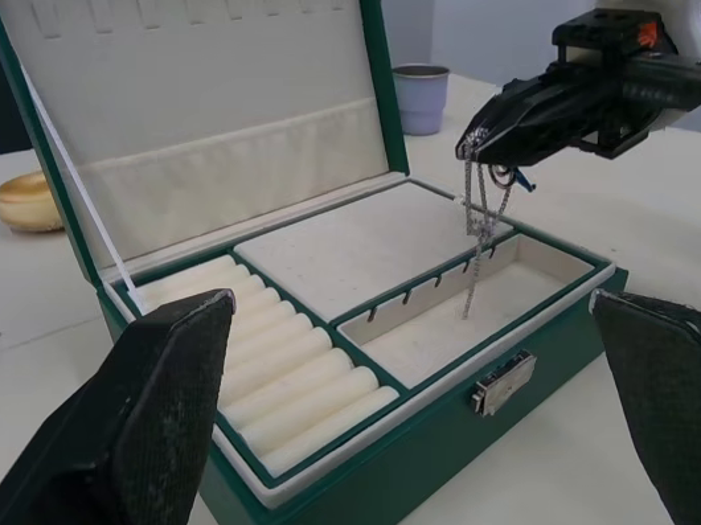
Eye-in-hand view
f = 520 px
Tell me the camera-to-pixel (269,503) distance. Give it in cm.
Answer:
16.7 cm
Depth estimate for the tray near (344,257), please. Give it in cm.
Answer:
31.4 cm
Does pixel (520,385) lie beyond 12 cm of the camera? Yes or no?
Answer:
yes
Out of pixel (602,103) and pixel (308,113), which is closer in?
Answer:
pixel (602,103)
